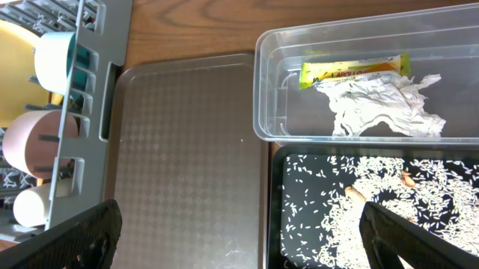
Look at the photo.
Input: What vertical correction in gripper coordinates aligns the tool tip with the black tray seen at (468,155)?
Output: 73 mm down
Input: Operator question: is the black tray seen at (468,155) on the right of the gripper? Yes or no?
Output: yes
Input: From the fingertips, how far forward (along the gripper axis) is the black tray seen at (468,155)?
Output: about 182 mm
